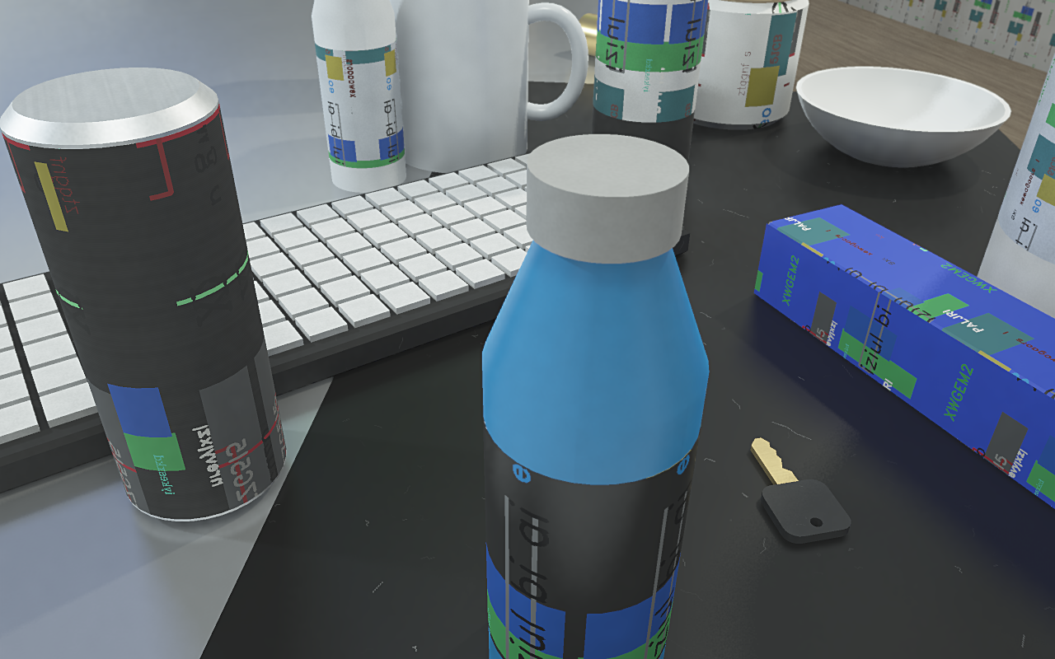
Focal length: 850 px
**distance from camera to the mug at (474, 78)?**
48.4 cm

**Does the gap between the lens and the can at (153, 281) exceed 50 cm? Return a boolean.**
false

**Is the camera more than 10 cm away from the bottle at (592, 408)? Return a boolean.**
true

